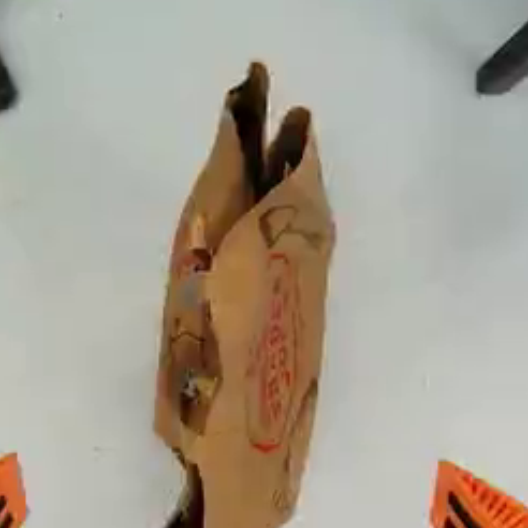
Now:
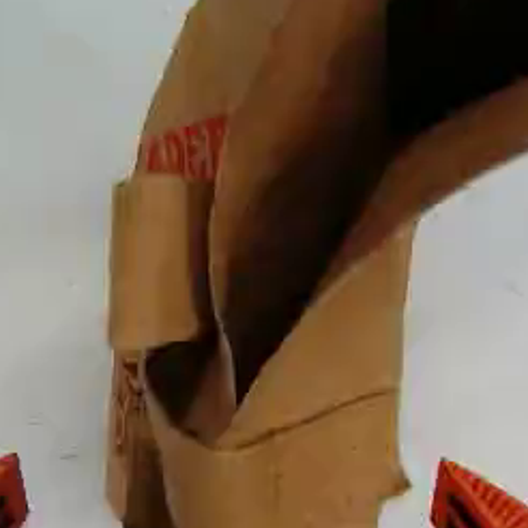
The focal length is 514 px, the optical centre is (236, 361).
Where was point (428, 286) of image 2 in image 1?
[340, 301]
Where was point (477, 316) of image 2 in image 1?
[371, 319]
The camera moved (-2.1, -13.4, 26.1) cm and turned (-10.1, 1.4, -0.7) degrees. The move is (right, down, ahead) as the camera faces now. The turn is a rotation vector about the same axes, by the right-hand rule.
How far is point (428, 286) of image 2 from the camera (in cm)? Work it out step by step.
Same point in image 1: (340, 301)
Lens distortion: small
Without the rotation = (340, 301) rotated by (10.1, -1.4, 0.7) degrees = (332, 208)
Disparity in x = 332 - 428 = -96 px
Pixels from centre = 332 - 236 = 96 px
Depth = (focal length · move right - pixels from centre · move ahead) / disparity = (514 · (-2.1) - 96 · 26.1) / (-96) = (-1079.4 - 2505.6) / (-96) = -3585 / (-96) = 37.3 cm
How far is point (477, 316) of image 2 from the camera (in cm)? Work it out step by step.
Same point in image 1: (371, 319)
Lens distortion: small
Without the rotation = (371, 319) rotated by (10.1, -1.4, 0.7) degrees = (363, 228)
Disparity in x = 363 - 477 = -114 px
Pixels from centre = 363 - 236 = 127 px
Depth = (focal length · move right - pixels from centre · move ahead) / disparity = (514 · (-2.1) - 127 · 26.1) / (-114) = (-1079.4 - 3314.7) / (-114) = -4394.1 / (-114) = 38.5 cm
